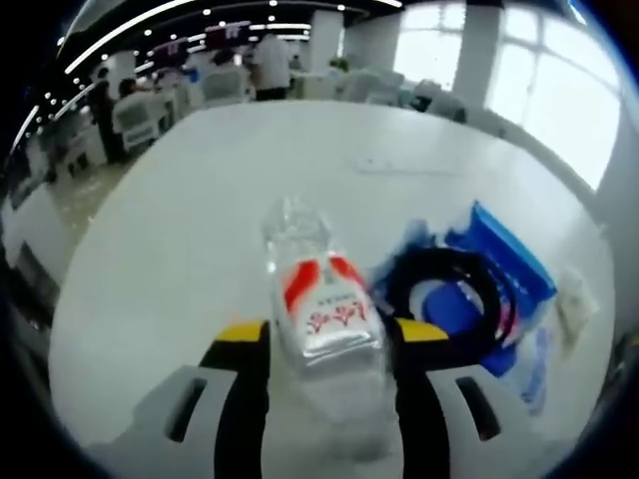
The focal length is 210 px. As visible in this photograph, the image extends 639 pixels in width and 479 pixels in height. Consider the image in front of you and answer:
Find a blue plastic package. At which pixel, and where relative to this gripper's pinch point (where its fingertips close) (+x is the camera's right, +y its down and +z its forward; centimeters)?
(499,264), offset (16.2, -2.2, 2.3)

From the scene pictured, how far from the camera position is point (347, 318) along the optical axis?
0.092 m

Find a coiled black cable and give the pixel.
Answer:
(449, 289)

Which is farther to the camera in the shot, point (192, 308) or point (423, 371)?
point (192, 308)

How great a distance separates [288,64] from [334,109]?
2.012 m

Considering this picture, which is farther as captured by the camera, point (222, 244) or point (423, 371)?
point (222, 244)

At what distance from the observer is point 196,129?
0.430 m

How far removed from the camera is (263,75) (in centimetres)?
176.6

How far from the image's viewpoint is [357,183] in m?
0.279

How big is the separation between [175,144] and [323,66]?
534.4 centimetres

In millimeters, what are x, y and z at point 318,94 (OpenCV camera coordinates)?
(-128, -1856, 2372)

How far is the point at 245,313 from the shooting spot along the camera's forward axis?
14.1 cm

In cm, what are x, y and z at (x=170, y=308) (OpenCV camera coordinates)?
(-12.8, 6.1, 13.0)

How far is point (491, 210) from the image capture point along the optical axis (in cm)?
28.3

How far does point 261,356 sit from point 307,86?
9.761 feet

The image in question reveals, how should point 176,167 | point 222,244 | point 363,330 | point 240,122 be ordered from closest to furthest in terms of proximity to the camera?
1. point 363,330
2. point 222,244
3. point 176,167
4. point 240,122

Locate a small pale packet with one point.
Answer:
(577,299)

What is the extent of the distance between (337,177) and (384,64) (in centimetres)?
488.2

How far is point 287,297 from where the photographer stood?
0.337 ft

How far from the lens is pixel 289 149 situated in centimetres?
34.1

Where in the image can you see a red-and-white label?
(321, 299)
